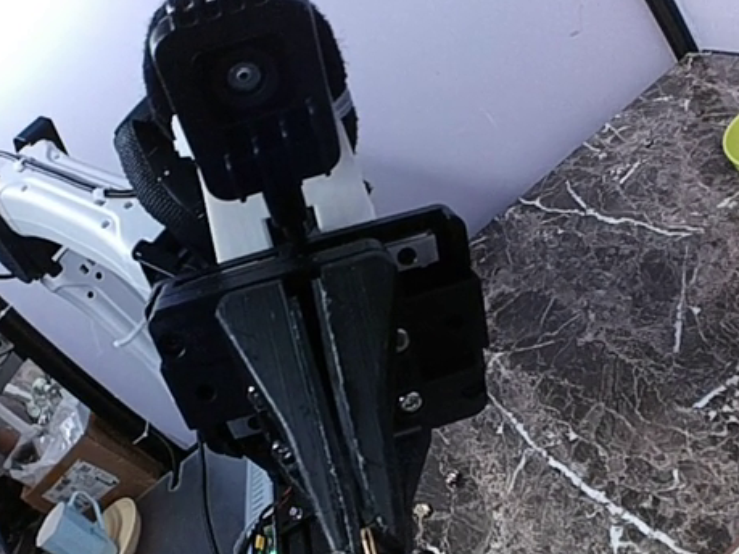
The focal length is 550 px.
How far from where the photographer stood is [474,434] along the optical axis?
0.455 metres

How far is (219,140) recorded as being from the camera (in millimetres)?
123

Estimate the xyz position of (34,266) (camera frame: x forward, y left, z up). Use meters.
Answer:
(0.403, 0.279, 0.011)

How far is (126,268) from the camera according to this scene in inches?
11.75

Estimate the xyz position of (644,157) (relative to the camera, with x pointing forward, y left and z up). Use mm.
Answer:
(566, -312, 138)

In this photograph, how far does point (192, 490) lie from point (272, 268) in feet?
2.198

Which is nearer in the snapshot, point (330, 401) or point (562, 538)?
point (330, 401)

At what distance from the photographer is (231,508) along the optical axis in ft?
2.021

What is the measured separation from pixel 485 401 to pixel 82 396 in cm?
73.7

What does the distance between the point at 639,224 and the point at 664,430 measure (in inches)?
9.36

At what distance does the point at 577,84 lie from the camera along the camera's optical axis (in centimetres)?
70.8

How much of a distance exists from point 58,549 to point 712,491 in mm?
792

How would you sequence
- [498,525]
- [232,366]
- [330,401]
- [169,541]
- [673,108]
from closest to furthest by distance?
1. [330,401]
2. [232,366]
3. [498,525]
4. [673,108]
5. [169,541]

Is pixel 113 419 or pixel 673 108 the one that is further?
pixel 113 419

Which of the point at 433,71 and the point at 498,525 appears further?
the point at 433,71

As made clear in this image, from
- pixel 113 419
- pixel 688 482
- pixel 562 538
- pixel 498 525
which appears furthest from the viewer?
pixel 113 419

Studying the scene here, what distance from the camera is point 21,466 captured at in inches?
29.97

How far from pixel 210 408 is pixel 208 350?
24mm

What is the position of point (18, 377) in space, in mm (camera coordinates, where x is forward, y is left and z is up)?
(919, 687, -191)

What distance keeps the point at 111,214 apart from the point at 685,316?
1.360 feet

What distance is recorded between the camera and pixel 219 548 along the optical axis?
1.862 ft

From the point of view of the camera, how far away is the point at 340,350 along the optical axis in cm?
12.4

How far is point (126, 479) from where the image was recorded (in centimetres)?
78.5
